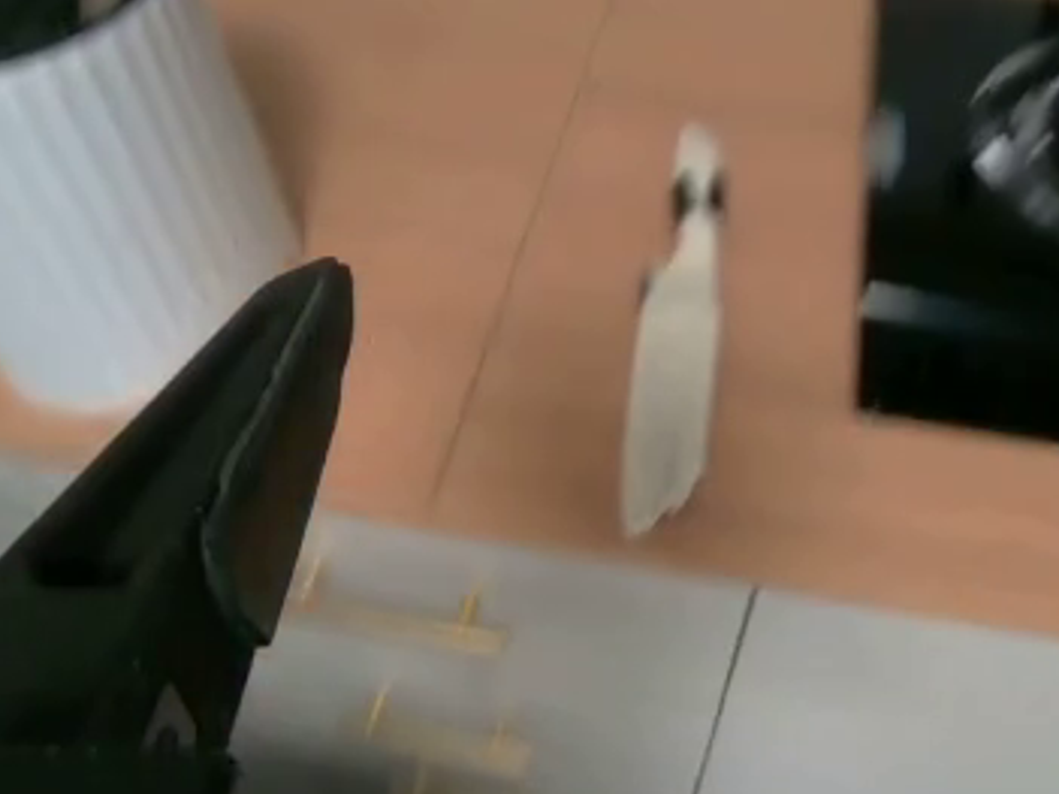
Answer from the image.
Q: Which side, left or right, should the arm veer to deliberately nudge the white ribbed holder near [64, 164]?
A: Left
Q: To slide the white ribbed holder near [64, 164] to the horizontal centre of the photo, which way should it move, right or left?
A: Right
